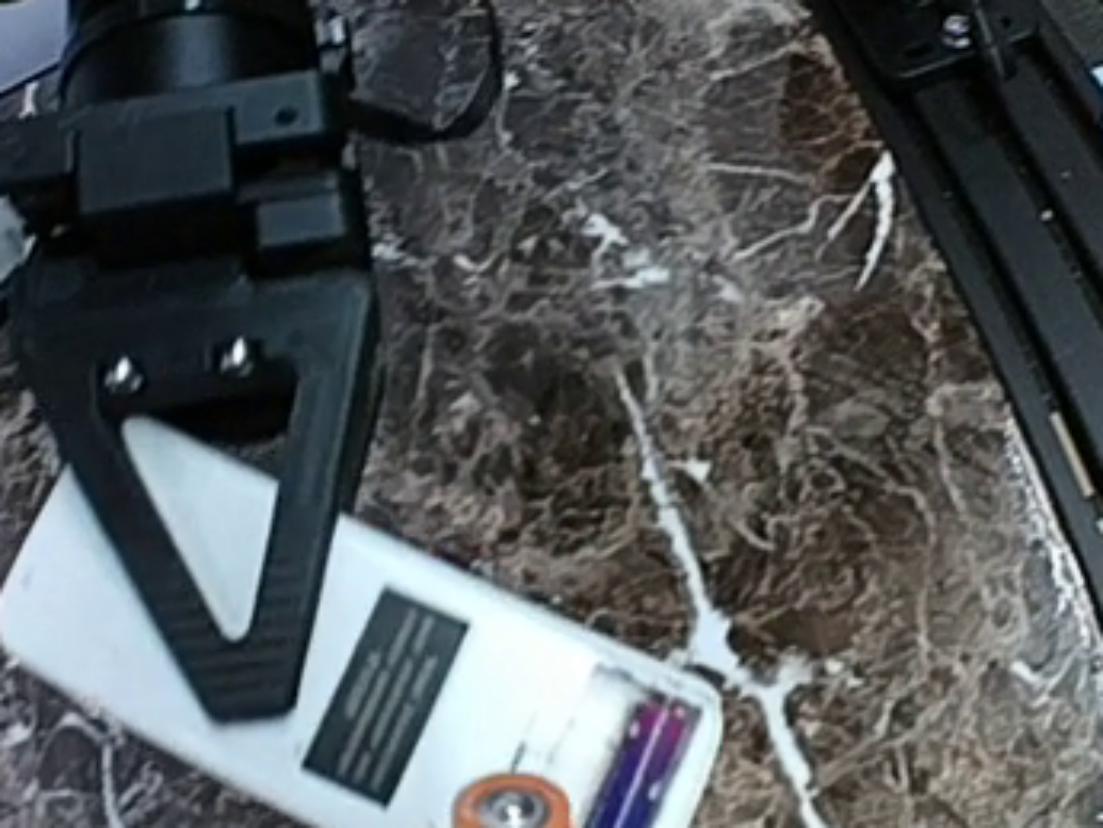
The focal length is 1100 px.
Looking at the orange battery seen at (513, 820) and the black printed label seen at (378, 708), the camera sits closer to the orange battery.
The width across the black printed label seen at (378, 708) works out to 1.6 cm.
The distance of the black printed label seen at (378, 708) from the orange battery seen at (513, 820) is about 10.5 cm.
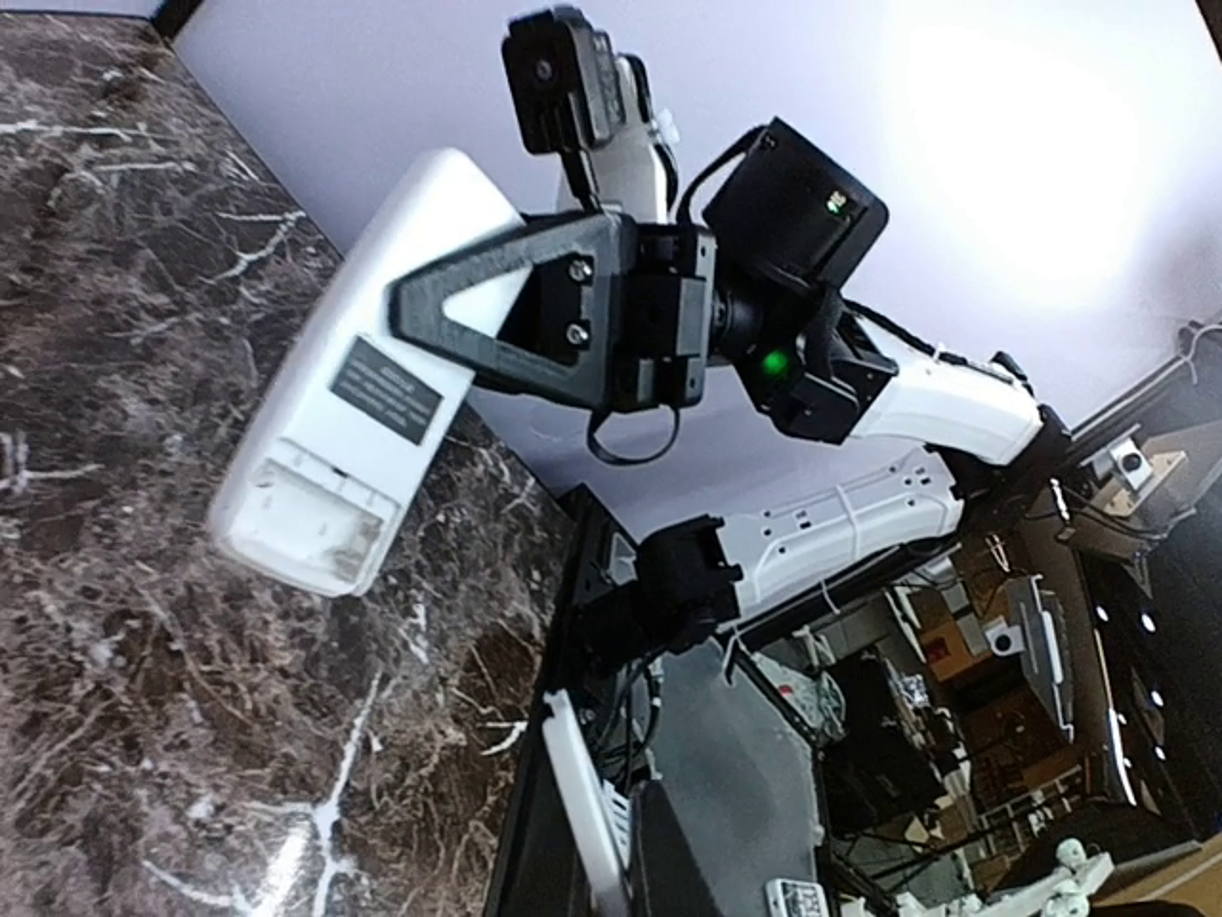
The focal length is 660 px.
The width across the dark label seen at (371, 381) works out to 1.6 cm.
